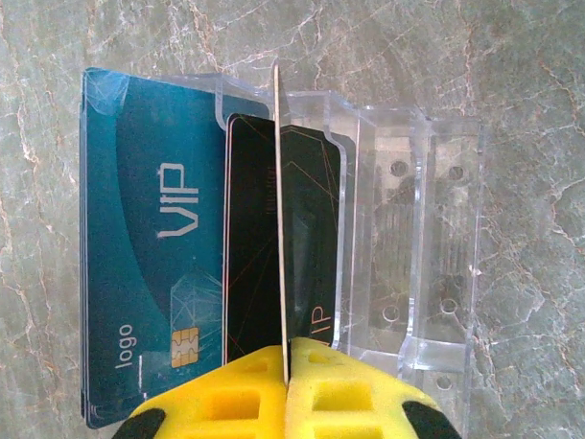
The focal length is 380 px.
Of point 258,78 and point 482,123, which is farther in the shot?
point 258,78

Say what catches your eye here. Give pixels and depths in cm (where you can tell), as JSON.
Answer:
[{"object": "black VIP card", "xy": [314, 240], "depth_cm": 12.3}, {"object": "thin dark credit card", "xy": [278, 211]}, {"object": "blue VIP card", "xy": [151, 249], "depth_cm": 10.2}]

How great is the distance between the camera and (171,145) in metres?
0.10

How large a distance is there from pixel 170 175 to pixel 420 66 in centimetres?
13.1

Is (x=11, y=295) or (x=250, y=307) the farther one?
(x=11, y=295)

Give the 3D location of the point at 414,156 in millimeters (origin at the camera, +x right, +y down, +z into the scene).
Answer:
(57, -29, 176)

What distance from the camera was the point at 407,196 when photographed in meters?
0.18

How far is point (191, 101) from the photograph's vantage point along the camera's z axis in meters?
0.10

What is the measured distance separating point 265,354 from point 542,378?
148 mm

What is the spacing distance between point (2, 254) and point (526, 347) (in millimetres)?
328

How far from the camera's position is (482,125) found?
0.551ft

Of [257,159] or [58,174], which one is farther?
[58,174]

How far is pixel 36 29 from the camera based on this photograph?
24.6 centimetres

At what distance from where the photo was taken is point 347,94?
186mm

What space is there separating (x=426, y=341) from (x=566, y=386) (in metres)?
0.06

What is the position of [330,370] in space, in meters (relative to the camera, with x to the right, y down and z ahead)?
(0.008, 0.030, 0.074)

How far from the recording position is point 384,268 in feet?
0.60

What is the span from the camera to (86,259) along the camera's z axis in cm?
9.2
